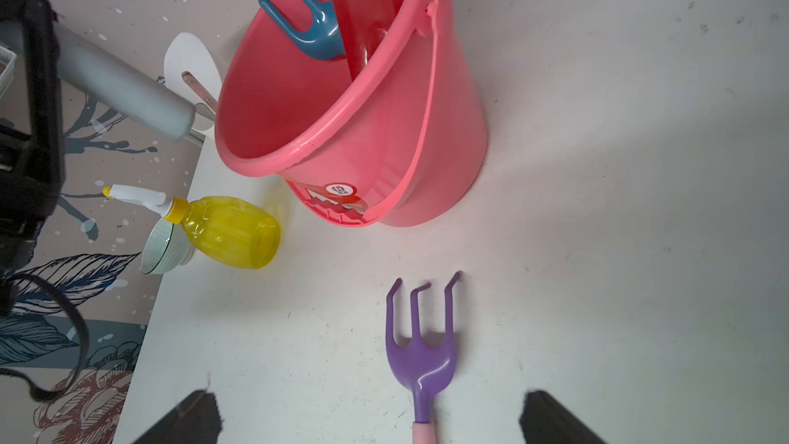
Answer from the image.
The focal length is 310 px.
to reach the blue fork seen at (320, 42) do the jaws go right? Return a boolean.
False
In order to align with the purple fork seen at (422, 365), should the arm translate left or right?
Right
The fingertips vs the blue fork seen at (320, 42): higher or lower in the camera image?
Lower
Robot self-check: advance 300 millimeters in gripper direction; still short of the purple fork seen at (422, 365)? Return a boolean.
False
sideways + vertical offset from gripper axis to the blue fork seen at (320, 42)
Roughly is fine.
Left: 5 centimeters and up: 10 centimeters
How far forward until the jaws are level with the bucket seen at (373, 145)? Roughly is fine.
Roughly 14 centimeters
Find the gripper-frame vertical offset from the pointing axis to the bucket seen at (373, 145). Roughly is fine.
Up: 4 centimeters
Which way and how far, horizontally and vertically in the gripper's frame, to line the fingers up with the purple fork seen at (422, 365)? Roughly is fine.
Right: 4 centimeters and down: 12 centimeters
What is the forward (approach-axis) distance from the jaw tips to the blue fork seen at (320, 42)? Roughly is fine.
Roughly 27 centimeters
